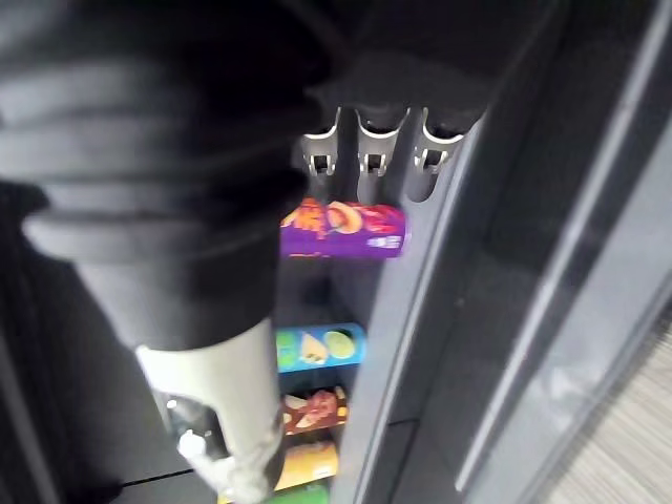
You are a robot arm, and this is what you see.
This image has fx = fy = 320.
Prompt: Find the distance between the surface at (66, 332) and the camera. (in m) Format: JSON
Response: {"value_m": 0.516}

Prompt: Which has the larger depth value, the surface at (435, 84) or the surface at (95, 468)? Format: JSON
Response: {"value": "surface at (95, 468)"}

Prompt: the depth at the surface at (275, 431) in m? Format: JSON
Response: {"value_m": 0.092}

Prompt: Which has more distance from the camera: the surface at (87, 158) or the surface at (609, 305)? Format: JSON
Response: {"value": "surface at (609, 305)"}

